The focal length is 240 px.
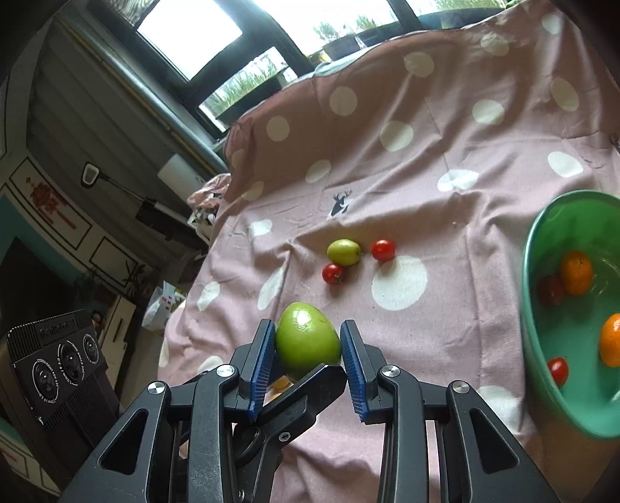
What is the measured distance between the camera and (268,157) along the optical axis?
1.915 ft

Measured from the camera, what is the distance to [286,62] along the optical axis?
2.661 ft

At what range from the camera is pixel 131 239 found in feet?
5.895

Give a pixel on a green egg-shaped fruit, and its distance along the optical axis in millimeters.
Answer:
(307,338), 108 millimeters

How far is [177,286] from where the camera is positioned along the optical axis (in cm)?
159.5

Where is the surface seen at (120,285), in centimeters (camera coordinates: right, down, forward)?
(-177.2, 18.6, 172.6)

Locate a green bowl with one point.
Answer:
[581, 216]

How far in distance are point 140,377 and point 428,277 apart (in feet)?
6.109

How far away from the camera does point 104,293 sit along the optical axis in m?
1.539

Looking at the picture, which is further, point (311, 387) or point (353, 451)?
point (353, 451)

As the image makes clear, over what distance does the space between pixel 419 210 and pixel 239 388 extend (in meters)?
0.267

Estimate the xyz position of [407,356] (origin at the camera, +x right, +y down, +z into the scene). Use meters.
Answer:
(0.094, 0.087, 0.202)

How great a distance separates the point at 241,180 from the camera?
624mm

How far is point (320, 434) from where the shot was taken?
0.194 m

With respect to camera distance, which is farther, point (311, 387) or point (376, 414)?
point (311, 387)

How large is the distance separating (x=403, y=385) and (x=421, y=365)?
151mm

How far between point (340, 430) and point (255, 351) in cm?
16.9

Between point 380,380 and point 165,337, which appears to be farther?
point 165,337

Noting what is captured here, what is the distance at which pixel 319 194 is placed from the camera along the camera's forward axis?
17.80 inches
